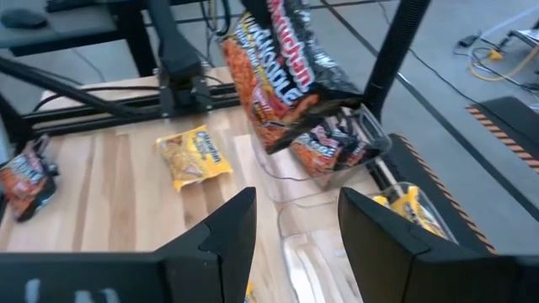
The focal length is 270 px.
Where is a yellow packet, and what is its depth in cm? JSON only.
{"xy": [197, 162], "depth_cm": 56.3}
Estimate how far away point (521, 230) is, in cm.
140.6
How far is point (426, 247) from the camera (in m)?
0.06
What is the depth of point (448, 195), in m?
1.42
